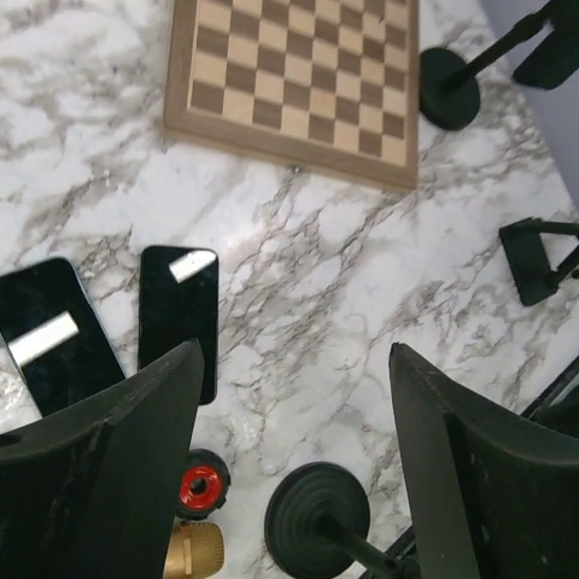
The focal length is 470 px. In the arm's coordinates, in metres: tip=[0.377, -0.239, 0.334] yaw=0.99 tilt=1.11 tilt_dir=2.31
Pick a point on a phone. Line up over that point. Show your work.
Phone: at (40, 308)
Where the gripper would land: (155, 372)
Gap right in the image ≈ -0.095 m
Gap up in the image ≈ 0.051 m
Image right, in the arm's axes = (cos(yaw), sin(yaw)) = (cos(0.99), sin(0.99)) = (0.549, 0.836)
Image up, in the arm's axes = (-sin(yaw), cos(yaw)) = (-0.836, 0.549)
Move = gap right · image right + gap up · image up = -0.095 · (0.549, 0.836) + 0.051 · (-0.836, 0.549) = (-0.095, -0.051) m
Target = tip + move = (0.377, -0.239) + (-0.095, -0.051) = (0.282, -0.290) m
Length of the move = √((-0.095)² + (-0.051)²) = 0.108 m
Already lined up (within 0.02 m)? 0.108 ≥ 0.02, so no
